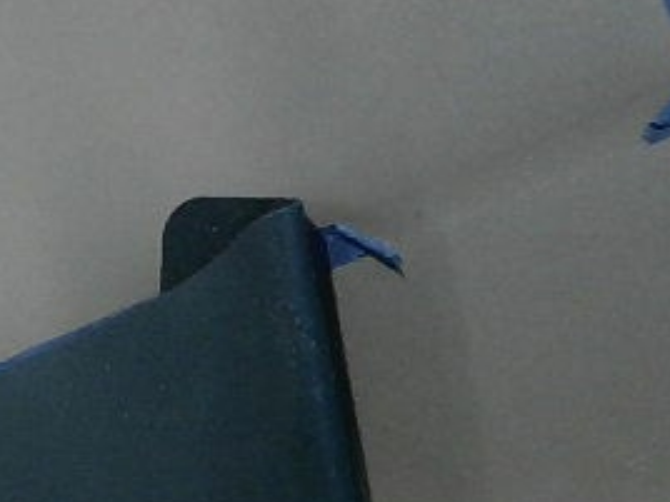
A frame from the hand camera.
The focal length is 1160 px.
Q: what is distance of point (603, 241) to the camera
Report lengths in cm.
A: ~25.0 centimetres
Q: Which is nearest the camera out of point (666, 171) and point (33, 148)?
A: point (666, 171)
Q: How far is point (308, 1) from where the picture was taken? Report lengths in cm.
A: ~27.9 centimetres
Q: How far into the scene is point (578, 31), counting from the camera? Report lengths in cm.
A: ~25.4 centimetres
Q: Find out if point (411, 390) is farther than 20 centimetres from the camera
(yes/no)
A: yes
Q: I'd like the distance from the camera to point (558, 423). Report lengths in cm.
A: ~25.3 centimetres
